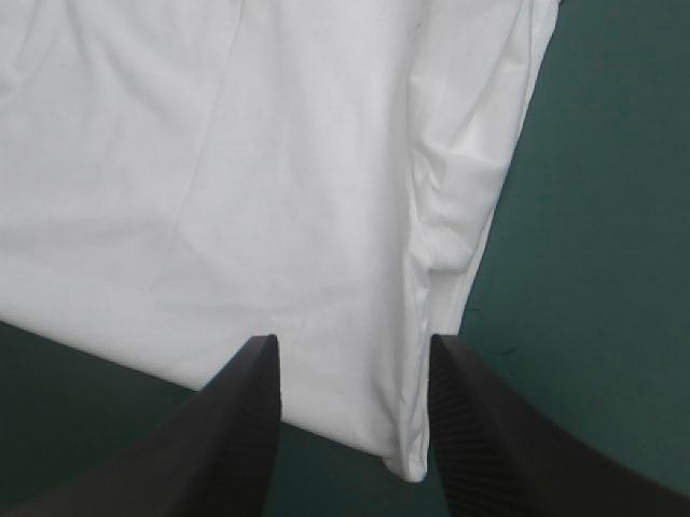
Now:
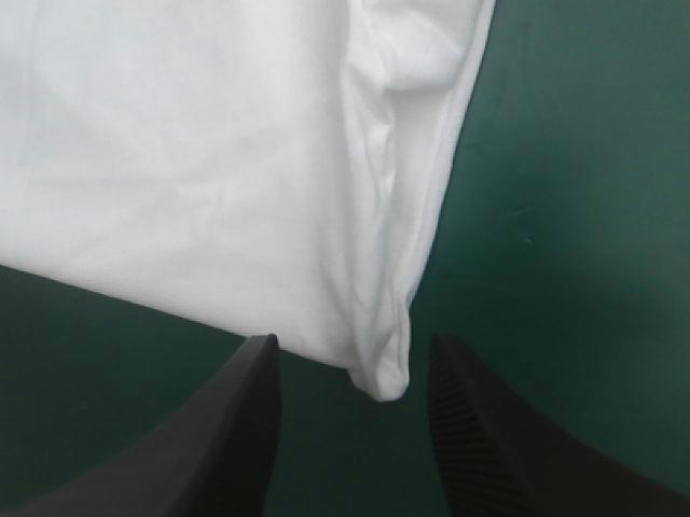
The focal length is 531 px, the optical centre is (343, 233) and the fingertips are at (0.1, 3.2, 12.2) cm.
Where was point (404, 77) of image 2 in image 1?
[440, 263]
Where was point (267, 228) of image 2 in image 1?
[335, 351]
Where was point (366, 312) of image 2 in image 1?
[407, 409]
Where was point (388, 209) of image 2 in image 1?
[423, 342]
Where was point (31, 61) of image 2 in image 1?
[178, 225]
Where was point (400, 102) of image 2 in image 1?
[433, 277]
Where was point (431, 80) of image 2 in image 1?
[454, 266]
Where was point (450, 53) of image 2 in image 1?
[465, 252]
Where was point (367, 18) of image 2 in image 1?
[420, 227]
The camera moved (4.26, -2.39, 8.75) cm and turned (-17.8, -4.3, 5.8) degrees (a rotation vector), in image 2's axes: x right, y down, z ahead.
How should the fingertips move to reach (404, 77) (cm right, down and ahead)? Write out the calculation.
Same point in image 1: (440, 263)
Lens distortion: small
Corrected for the turn = (440, 263) rotated by (17.8, 4.3, -5.8) degrees = (480, 81)
Disparity in x = 480 - 404 = 76 px
Pixels from centre = 480 - 343 = 137 px
Depth = (focal length * move right - pixels from centre * move ahead) / disparity = (531 * 4.26 - 137 * 8.75) / 76 = (2262.06 - 1198.75) / 76 = 1063.31 / 76 = 14.0 cm
Right of the camera = (x - centre x) * depth / focal length = (404 - 343) * 14.0 / 531 = 1.6 cm
Down from the camera = (y - centre y) * depth / focal length = (77 - 233) * 14.0 / 531 = -4.1 cm
Offset = (right, down, depth) - fingertips = (1.6, -4.1, 14.0) - (0.1, 3.2, 12.2) = (1.5, -7.3, 1.8) cm
Would the fingertips close on that exact spot? no
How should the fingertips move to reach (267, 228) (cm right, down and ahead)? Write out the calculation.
Same point in image 1: (335, 351)
Lens distortion: small
Corrected for the turn = (335, 351) rotated by (17.8, 4.3, -5.8) degrees = (378, 182)
Disparity in x = 378 - 267 = 111 px
Pixels from centre = 378 - 343 = 35 px
Depth = (focal length * move right - pixels from centre * move ahead) / disparity = (531 * 4.26 - 35 * 8.75) / 111 = (2262.06 - 306.25) / 111 = 1955.81 / 111 = 17.6 cm
Right of the camera = (x - centre x) * depth / focal length = (267 - 343) * 17.6 / 531 = -2.5 cm
Down from the camera = (y - centre y) * depth / focal length = (228 - 233) * 17.6 / 531 = -0.2 cm
Offset = (right, down, depth) - fingertips = (-2.5, -0.2, 17.6) - (0.1, 3.2, 12.2) = (-2.6, -3.4, 5.4) cm
Would the fingertips close on that exact spot? no
